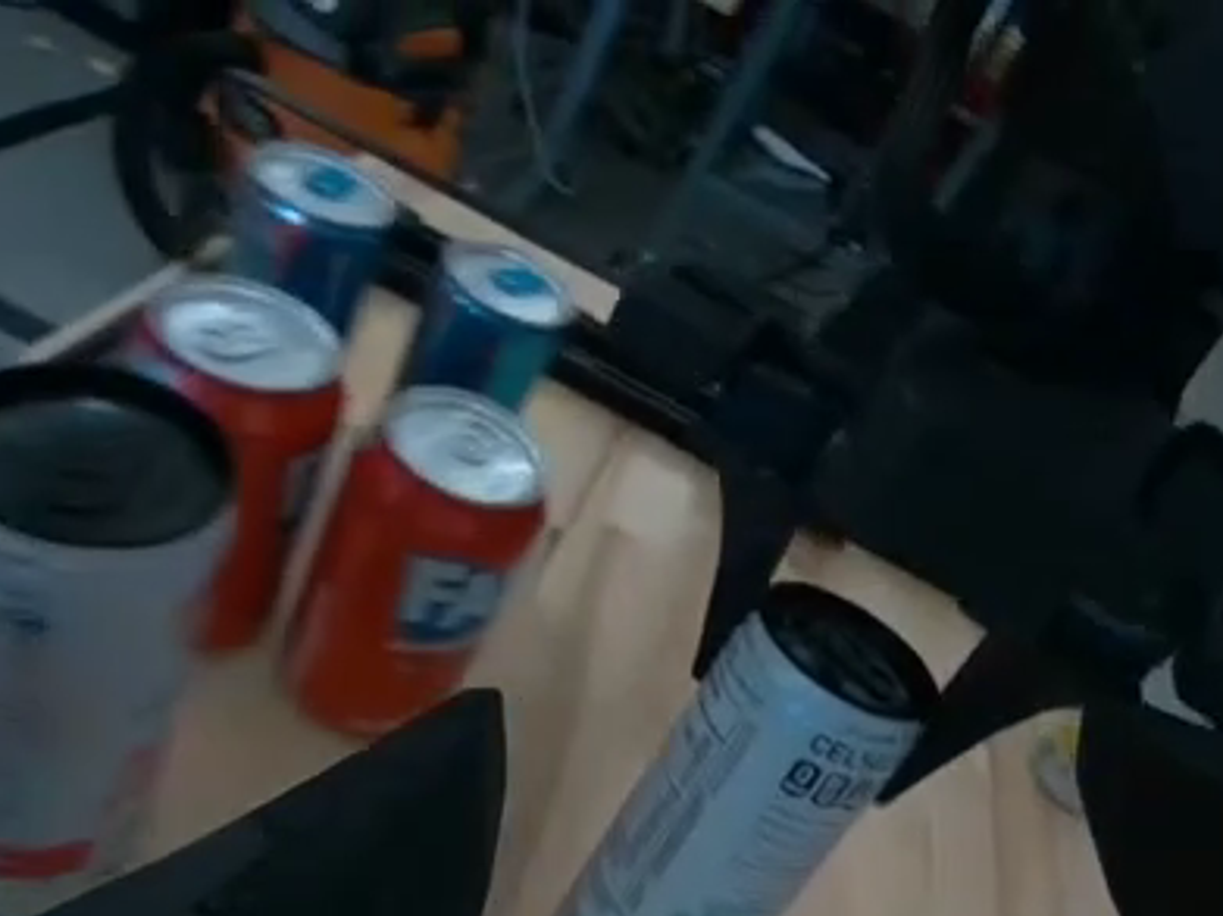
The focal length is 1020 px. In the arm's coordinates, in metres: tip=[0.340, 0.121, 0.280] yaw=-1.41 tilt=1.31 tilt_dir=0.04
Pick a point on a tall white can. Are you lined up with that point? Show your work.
Tall white can: pixel (70, 470)
Going straight down, the gripper lands: below the picture
Error right in the picture ≈ -0.118 m
Error up in the picture ≈ 0.097 m
Picture right, in the arm's axes = (cos(yaw), sin(yaw)) = (cos(-1.41), sin(-1.41)) = (0.160, -0.987)
Picture up, in the arm's axes = (-sin(yaw), cos(yaw)) = (0.987, 0.160)
Move = error right × picture right + error up × picture up = -0.118 × (0.160, -0.987) + 0.097 × (0.987, 0.160) = (0.077, 0.132) m
Target = tip + move = (0.340, 0.121) + (0.077, 0.132) = (0.417, 0.253) m
Length of the move = √(0.077² + 0.132²) = 0.153 m
Lined up (within 0.02 m)? 0.153 ≥ 0.02, so no
